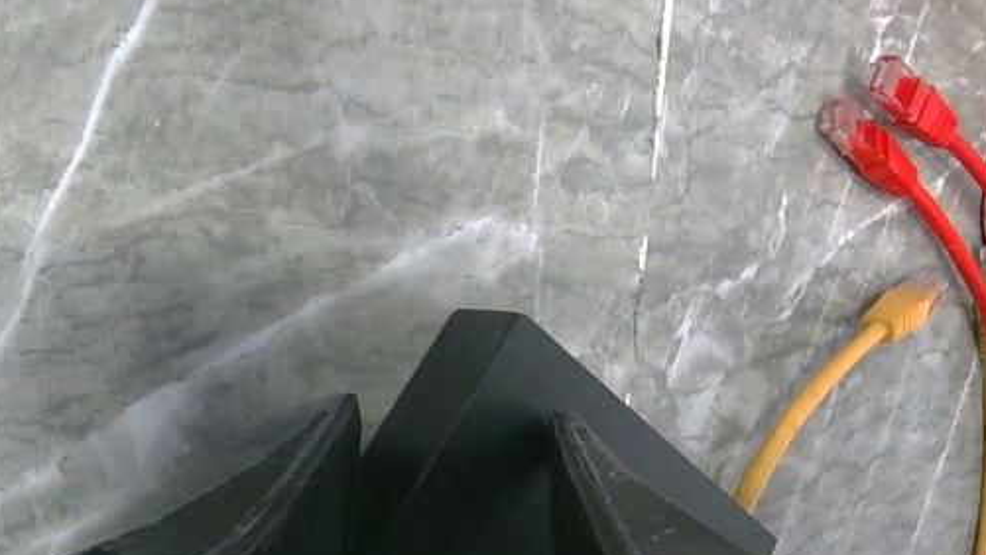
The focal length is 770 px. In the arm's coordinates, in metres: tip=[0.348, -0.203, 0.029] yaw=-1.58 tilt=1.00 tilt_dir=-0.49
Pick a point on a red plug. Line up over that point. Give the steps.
Red plug: at (906, 95)
Going straight down, the gripper lands at: (458, 427)
Gap right in the picture ≈ 0.167 m
Gap up in the picture ≈ 0.092 m
Picture right, in the arm's axes = (cos(yaw), sin(yaw)) = (cos(-1.58), sin(-1.58)) = (-0.009, -1.000)
Picture up, in the arm's axes = (-sin(yaw), cos(yaw)) = (1.000, -0.009)
Move = gap right × picture right + gap up × picture up = 0.167 × (-0.009, -1.000) + 0.092 × (1.000, -0.009) = (0.090, -0.168) m
Target = tip + move = (0.348, -0.203) + (0.090, -0.168) = (0.438, -0.371) m
Length of the move = √(0.090² + (-0.168)²) = 0.191 m
Lined up before the move (within 0.02 m)? 0.191 ≥ 0.02, so no
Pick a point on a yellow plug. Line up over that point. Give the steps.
Yellow plug: at (900, 311)
Going straight down, the gripper lands at: (458, 427)
Gap right in the picture ≈ 0.166 m
Gap up in the picture ≈ 0.023 m
Picture right, in the arm's axes = (cos(yaw), sin(yaw)) = (cos(-1.58), sin(-1.58)) = (-0.009, -1.000)
Picture up, in the arm's axes = (-sin(yaw), cos(yaw)) = (1.000, -0.009)
Move = gap right × picture right + gap up × picture up = 0.166 × (-0.009, -1.000) + 0.023 × (1.000, -0.009) = (0.022, -0.166) m
Target = tip + move = (0.348, -0.203) + (0.022, -0.166) = (0.370, -0.369) m
Length of the move = √(0.022² + (-0.166)²) = 0.167 m
Lined up before the move (within 0.02 m)? 0.167 ≥ 0.02, so no
